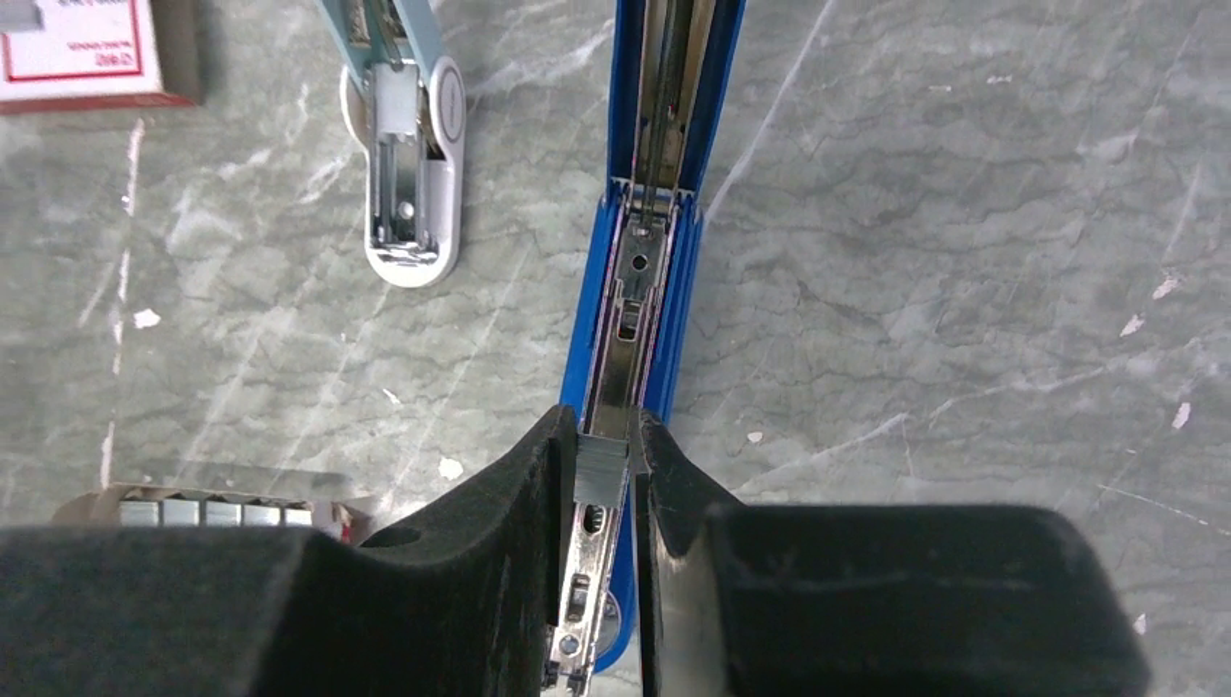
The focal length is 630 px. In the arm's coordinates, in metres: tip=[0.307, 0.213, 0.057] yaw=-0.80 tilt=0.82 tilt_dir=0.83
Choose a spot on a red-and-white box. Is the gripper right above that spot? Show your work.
Red-and-white box: pixel (109, 57)
Spot straight below the gripper: (609, 413)
Offset right in the image: about -0.149 m
Offset up in the image: about 0.100 m
Image right, in the arm's axes = (cos(yaw), sin(yaw)) = (cos(-0.80), sin(-0.80)) = (0.697, -0.717)
Image up, in the arm's axes = (-sin(yaw), cos(yaw)) = (0.717, 0.697)
Move = offset right * image right + offset up * image up = -0.149 * (0.697, -0.717) + 0.100 * (0.717, 0.697) = (-0.032, 0.177) m
Target = tip + move = (0.307, 0.213) + (-0.032, 0.177) = (0.275, 0.390) m
Distance to move = sqrt((-0.032)^2 + 0.177^2) = 0.180 m
Lined up (within 0.02 m)? 0.180 >= 0.02, so no
